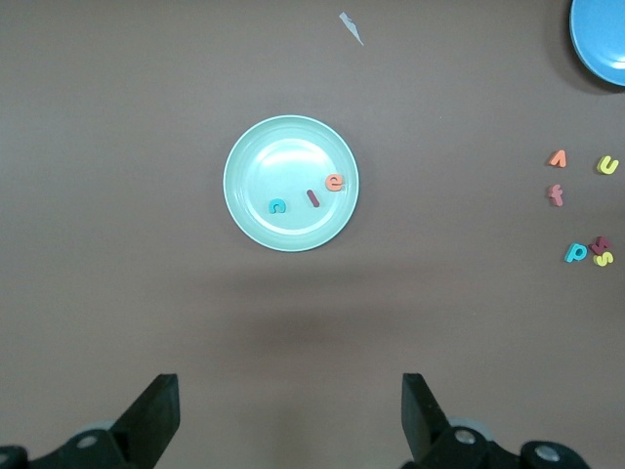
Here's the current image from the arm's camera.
the plate at column 283, row 200 gripper-relative location - left by 0.039 m, up by 0.083 m and forward by 0.418 m
